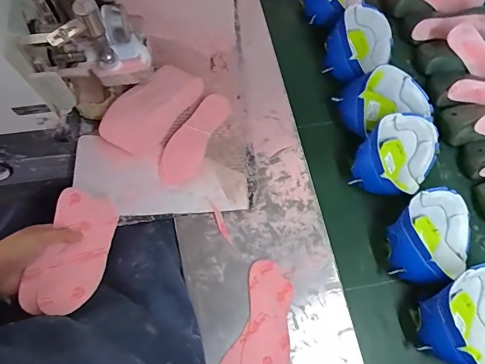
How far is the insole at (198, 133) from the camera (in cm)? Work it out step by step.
Opposite edges: (217, 94), (168, 183)
Real size: about 17.6 cm
Size in the image = sqrt((217 - 168)^2 + (183 - 94)^2) = 102 px
Focal length: about 380 px
Distance from the camera = focal length * real size / size in the image = 380 * 17.6 / 102 = 65.6 cm
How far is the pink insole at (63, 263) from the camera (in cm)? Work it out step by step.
Opposite edges: (99, 198), (45, 314)
Real size: about 17.6 cm
Size in the image = sqrt((99 - 45)^2 + (314 - 198)^2) = 128 px
Distance from the camera = focal length * real size / size in the image = 380 * 17.6 / 128 = 52.3 cm
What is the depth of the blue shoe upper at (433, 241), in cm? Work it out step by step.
Opposite edges: (428, 188), (428, 283)
Real size: about 14.9 cm
Size in the image = 283 - 188 = 95 px
Distance from the camera = focal length * real size / size in the image = 380 * 14.9 / 95 = 59.6 cm
